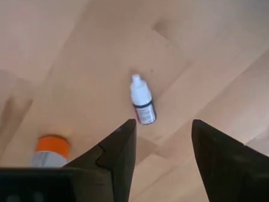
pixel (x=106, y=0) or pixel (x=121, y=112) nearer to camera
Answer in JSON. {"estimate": "pixel (x=106, y=0)"}
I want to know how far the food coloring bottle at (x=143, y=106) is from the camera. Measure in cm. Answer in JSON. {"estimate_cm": 17.3}
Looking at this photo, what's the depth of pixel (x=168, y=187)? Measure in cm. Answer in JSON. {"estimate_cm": 28.8}
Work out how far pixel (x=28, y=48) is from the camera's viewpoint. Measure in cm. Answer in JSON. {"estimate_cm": 15.3}
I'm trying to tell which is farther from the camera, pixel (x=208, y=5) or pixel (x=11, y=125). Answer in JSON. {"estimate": "pixel (x=11, y=125)"}
